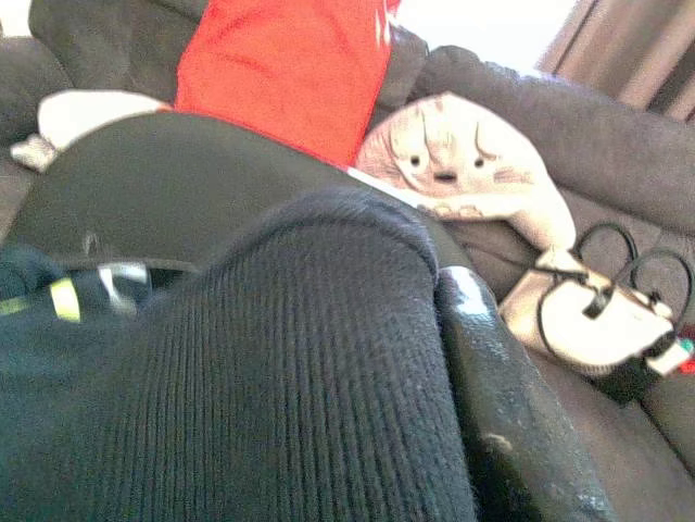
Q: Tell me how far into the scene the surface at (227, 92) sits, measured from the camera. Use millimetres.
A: 799 millimetres
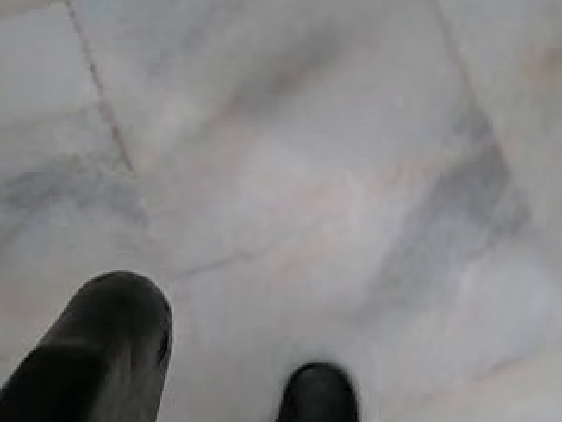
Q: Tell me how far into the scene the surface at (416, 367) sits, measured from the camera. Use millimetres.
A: 613 millimetres
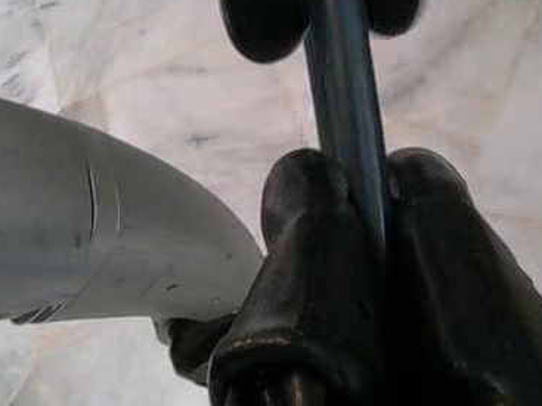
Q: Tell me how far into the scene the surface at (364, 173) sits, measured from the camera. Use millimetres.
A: 87 millimetres
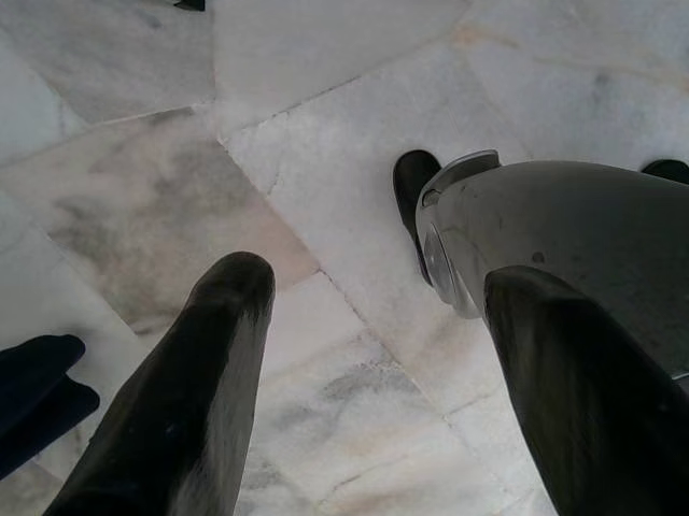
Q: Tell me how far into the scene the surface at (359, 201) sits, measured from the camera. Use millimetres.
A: 610 millimetres
